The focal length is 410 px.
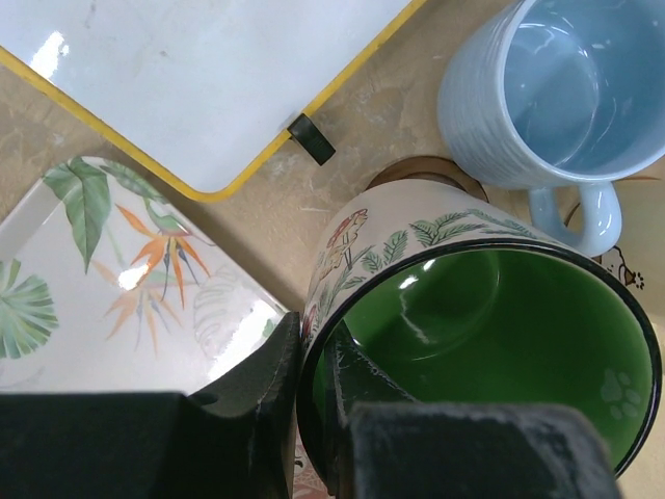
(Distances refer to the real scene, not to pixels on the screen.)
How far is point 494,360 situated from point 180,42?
8.23 inches

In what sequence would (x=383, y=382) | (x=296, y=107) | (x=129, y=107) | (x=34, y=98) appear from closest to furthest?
(x=383, y=382) < (x=129, y=107) < (x=296, y=107) < (x=34, y=98)

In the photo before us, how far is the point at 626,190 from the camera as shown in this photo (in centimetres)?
24.3

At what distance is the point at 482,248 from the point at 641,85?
17.5cm

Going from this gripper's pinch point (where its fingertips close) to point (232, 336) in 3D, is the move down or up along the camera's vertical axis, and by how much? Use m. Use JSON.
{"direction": "down", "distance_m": 0.033}

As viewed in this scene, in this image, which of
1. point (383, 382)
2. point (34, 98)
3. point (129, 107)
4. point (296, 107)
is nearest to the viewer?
point (383, 382)

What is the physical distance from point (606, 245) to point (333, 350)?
162 millimetres

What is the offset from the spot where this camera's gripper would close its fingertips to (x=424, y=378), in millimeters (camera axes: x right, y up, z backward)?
(50, -36, -48)

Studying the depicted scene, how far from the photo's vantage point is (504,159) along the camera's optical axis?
0.194 meters

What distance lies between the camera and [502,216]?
0.127 meters

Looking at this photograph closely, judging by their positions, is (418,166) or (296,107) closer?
(296,107)

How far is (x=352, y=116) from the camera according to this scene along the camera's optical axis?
26.0cm

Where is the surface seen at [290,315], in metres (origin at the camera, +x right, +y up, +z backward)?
(-0.016, -0.021, -0.139)

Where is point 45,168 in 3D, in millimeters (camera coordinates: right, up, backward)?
(-194, 56, -265)

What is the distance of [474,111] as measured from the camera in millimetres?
199

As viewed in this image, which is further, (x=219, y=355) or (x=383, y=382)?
(x=219, y=355)

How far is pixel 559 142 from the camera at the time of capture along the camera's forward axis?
0.819ft

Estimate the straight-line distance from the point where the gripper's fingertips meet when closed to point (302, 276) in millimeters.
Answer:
131

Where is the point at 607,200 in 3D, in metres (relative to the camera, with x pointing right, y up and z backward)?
(0.125, 0.025, -0.186)

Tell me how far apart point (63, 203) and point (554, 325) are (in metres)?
0.293

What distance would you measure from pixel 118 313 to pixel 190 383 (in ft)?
0.229

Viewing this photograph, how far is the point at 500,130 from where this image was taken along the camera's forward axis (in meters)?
0.181

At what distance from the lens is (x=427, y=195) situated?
158mm

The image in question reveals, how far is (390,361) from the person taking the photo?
20.8 cm

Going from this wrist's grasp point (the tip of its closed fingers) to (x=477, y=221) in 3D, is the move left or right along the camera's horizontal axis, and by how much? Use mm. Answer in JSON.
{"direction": "right", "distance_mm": 47}

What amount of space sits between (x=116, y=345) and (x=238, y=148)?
0.551 feet
